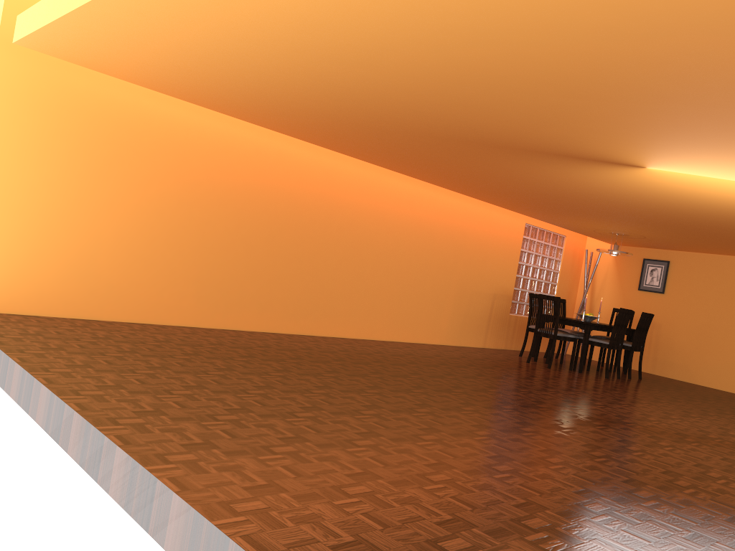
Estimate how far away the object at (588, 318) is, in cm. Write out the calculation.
Opposite edges: (575, 318), (598, 318)
Actual size ≈ 27.5 cm
Size in pixels = 598 - 575 = 23 px
Focal length ≈ 640 px
Distance from the camera = focal length × actual size / size in pixels = 640 × 27.5 / 23 = 765.2 cm
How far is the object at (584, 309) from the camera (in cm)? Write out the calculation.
Opposite edges: (587, 294), (582, 320)
Actual size ≈ 30.4 cm
Size in pixels = √((587 - 582)² + (320 - 294)²) = 26 px
Distance from the camera = focal length × actual size / size in pixels = 640 × 30.4 / 26 = 748.3 cm
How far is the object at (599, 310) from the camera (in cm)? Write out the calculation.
Opposite edges: (602, 297), (597, 322)
Actual size ≈ 30.6 cm
Size in pixels = √((602 - 597)² + (322 - 297)²) = 25 px
Distance from the camera = focal length × actual size / size in pixels = 640 × 30.6 / 25 = 783.4 cm
